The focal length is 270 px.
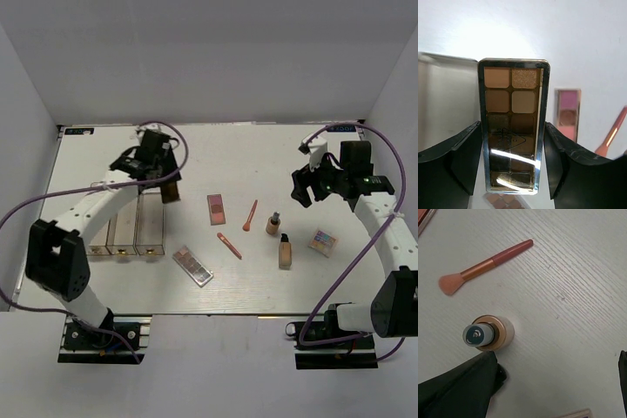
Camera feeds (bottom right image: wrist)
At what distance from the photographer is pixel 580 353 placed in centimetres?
30.8

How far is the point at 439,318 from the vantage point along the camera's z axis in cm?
33.0

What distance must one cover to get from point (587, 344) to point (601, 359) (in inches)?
0.95

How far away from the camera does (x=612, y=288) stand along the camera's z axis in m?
0.31

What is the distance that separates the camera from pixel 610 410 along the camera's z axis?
0.984 feet

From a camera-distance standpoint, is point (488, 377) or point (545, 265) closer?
point (488, 377)

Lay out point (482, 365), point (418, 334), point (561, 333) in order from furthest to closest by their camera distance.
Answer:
point (418, 334)
point (561, 333)
point (482, 365)

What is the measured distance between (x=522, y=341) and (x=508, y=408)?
81 millimetres

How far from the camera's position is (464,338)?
0.23m

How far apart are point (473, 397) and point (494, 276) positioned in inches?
8.66

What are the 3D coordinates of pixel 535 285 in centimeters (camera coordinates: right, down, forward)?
(1.6, -3.3, 31.8)

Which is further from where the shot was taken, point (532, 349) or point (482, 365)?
point (532, 349)

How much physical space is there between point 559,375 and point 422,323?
0.17 m

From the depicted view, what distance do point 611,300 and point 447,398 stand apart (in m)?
0.25

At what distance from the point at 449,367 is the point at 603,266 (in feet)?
0.71

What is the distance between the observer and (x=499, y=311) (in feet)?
1.06

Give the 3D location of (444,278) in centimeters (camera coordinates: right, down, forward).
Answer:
(-8.8, -4.0, 32.9)

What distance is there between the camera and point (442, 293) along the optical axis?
33.1 centimetres

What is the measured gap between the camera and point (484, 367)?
0.13m

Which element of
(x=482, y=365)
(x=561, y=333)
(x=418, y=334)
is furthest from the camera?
(x=418, y=334)

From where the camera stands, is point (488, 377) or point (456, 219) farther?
point (456, 219)

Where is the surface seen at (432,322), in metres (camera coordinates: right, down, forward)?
(-0.102, 0.011, 0.331)

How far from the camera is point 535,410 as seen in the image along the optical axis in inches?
12.26
